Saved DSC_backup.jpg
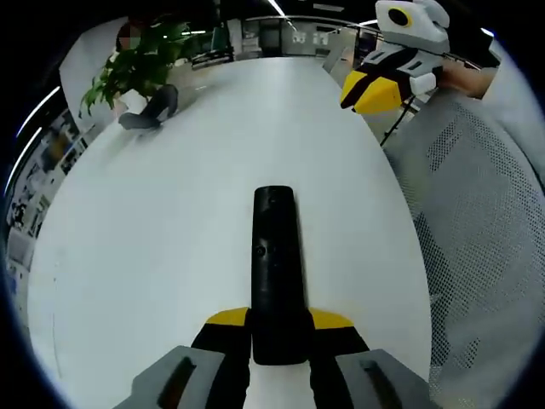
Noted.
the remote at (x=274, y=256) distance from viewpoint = 4.7 inches.
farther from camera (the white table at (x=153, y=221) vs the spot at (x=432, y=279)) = The white table at (x=153, y=221).
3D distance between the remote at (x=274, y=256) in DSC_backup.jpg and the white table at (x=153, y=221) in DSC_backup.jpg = 6.0 inches.
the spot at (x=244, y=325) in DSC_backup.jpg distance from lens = 3.3 inches.
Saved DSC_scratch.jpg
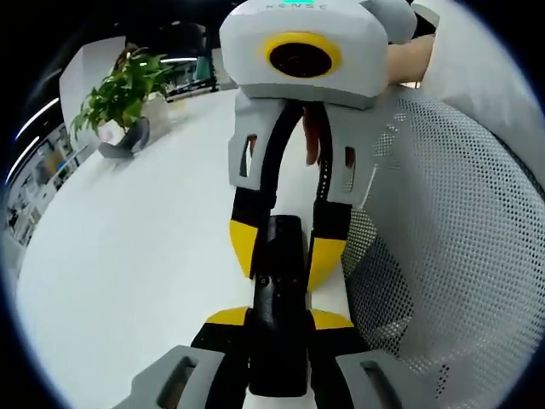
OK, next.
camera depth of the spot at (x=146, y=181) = 9.7 inches.
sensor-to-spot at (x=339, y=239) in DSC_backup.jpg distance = 6.1 inches.
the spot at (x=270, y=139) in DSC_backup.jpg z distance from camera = 9.4 inches.
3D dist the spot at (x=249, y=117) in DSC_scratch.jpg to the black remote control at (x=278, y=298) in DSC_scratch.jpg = 4.6 inches.
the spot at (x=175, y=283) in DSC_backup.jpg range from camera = 5.3 inches.
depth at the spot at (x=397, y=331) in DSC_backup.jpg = 4.2 inches.
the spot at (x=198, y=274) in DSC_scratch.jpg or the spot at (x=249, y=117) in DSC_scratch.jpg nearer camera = The spot at (x=249, y=117) in DSC_scratch.jpg.
